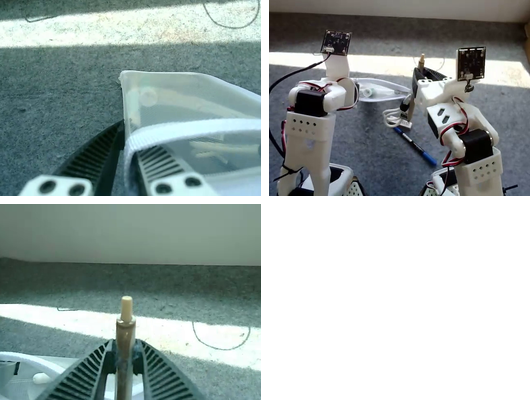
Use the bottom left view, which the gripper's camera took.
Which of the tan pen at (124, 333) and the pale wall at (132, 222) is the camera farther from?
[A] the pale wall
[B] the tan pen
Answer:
[A] the pale wall
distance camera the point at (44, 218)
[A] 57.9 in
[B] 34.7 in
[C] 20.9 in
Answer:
[C] 20.9 in
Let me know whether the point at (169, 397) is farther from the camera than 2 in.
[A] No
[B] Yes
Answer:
[B] Yes
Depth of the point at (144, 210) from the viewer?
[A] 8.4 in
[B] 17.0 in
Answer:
[B] 17.0 in
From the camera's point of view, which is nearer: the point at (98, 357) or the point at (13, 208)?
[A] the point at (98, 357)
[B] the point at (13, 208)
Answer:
[A] the point at (98, 357)
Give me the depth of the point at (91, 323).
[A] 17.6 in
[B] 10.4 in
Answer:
[A] 17.6 in
